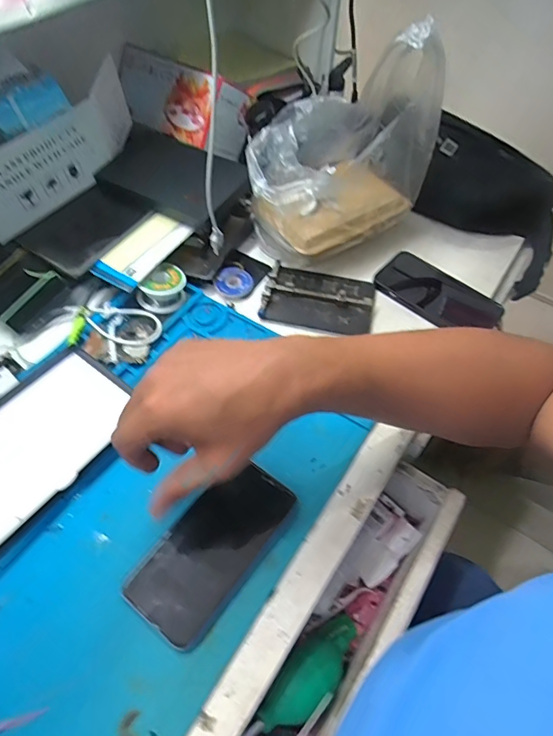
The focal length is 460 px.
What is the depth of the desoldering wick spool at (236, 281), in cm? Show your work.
Edge pixels: (213, 283), (254, 283)
Actual size across the line of sight ~ 4.9 cm
Apparent size = 254 - 213 = 41 px
Depth = focal length * actual size / apparent size = 460 * 4.9 / 41 = 55.0 cm
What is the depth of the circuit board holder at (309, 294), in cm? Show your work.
Edge pixels: (262, 293), (372, 318)
Actual size across the line of sight ~ 13.5 cm
Apparent size = sqrt((372 - 262)**2 + (318 - 293)**2) = 113 px
Depth = focal length * actual size / apparent size = 460 * 13.5 / 113 = 55.0 cm
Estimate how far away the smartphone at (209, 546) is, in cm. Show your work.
Edge pixels: (274, 479), (152, 625)
Actual size across the line of sight ~ 15.8 cm
Apparent size = sqrt((274 - 152)**2 + (625 - 479)**2) = 190 px
Depth = focal length * actual size / apparent size = 460 * 15.8 / 190 = 38.3 cm
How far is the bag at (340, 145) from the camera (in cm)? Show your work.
Edge pixels: (252, 218), (444, 90)
Actual size across the line of sight ~ 26.1 cm
Apparent size = sqrt((444 - 252)**2 + (218 - 90)**2) = 231 px
Depth = focal length * actual size / apparent size = 460 * 26.1 / 231 = 52.0 cm
